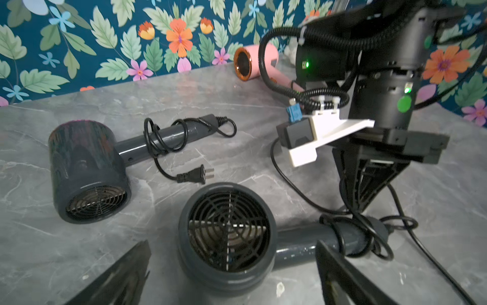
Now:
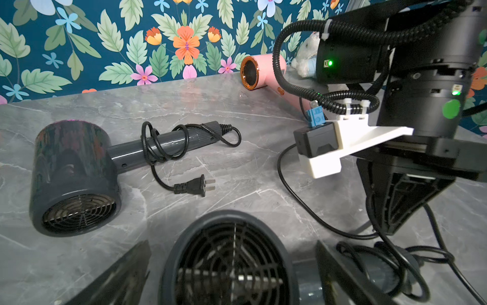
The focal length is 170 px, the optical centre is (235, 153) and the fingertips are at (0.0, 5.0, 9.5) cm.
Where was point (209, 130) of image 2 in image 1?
[206, 123]
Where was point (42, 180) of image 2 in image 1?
[61, 176]
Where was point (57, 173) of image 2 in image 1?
[73, 169]
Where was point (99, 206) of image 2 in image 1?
[112, 196]
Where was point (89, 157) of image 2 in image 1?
[99, 153]
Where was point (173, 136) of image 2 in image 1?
[173, 131]
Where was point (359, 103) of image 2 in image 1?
[331, 100]
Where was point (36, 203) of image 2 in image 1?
[59, 196]
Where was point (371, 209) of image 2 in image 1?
[344, 190]
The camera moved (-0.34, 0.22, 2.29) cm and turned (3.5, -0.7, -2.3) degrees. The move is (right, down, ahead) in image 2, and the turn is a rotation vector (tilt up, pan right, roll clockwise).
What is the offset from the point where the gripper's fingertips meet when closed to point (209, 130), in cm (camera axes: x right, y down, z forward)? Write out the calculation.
In image 1: (206, 123)
Lens distortion: small
Corrected for the turn = (206, 123) rotated by (-3.5, 0.7, 2.3) degrees = (209, 133)
Parallax in y = 133 - 130 = 3 px, too small to triangulate
Estimated depth ~ 27.5 cm
Right of the camera ~ -4.2 cm
Down from the camera ~ -3.4 cm
Offset = (right, down, depth) - fingertips = (-4.2, -3.4, 27.5) - (0.0, 5.0, 9.5) = (-4.2, -8.4, 18.0) cm
Would the fingertips close on that exact spot? no
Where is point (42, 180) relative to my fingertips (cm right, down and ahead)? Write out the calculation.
In image 1: (61, 176)
Lens distortion: small
Corrected for the turn = (61, 176) rotated by (-3.5, 0.7, 2.3) degrees = (63, 179)
Parallax in x = 63 - 42 = 21 px
Pixels from centre = 63 - 235 = -172 px
Depth = (focal length * move right - pixels from centre * move ahead) / parallax = (170 * (-0.34) - (-172) * 2.29) / 21 = (-57.8 - (-393.88)) / 21 = 336.08 / 21 = 16.0 cm
Right of the camera = (x - centre x) * depth / focal length = (42 - 235) * 16.0 / 170 = -18.2 cm
Down from the camera = (y - centre y) * depth / focal length = (180 - 153) * 16.0 / 170 = 2.5 cm
Offset = (right, down, depth) - fingertips = (-18.2, 2.5, 16.0) - (0.0, 5.0, 9.5) = (-18.2, -2.5, 6.5) cm
Would the fingertips close on that exact spot? no
